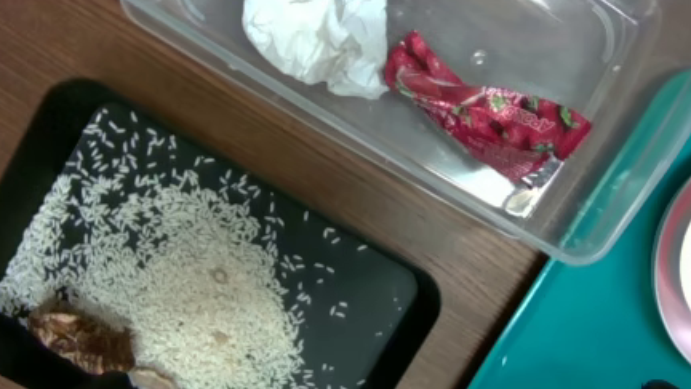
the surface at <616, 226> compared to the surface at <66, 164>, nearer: the surface at <616, 226>
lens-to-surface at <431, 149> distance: 35.2 cm
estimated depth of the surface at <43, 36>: 35.6 cm
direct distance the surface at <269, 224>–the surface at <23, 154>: 15.1 cm
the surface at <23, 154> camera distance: 32.5 cm
